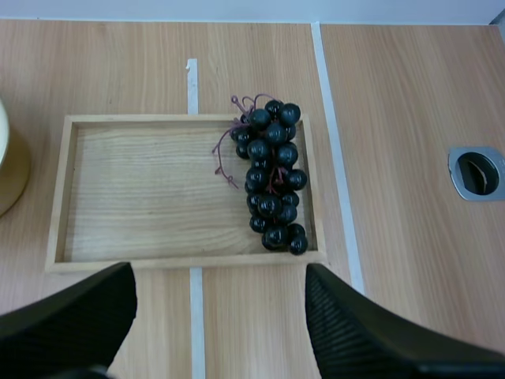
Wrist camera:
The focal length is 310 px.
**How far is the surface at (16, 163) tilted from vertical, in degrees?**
approx. 12°

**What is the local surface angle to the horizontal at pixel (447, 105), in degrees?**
approx. 0°

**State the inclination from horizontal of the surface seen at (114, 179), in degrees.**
approx. 0°

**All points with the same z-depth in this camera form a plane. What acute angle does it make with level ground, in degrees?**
approx. 18°

